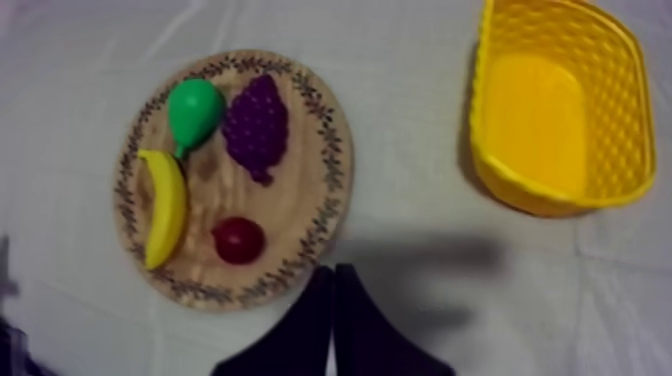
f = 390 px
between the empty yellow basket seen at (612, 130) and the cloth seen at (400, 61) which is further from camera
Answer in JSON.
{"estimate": "cloth"}
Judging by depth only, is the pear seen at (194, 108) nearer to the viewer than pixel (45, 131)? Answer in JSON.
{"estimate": true}
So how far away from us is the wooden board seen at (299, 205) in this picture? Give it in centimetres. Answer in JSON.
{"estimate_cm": 39.7}
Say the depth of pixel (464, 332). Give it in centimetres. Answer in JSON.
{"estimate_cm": 35.3}
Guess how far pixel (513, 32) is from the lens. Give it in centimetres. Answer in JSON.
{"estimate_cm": 38.3}
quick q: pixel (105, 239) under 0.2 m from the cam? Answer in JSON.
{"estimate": false}
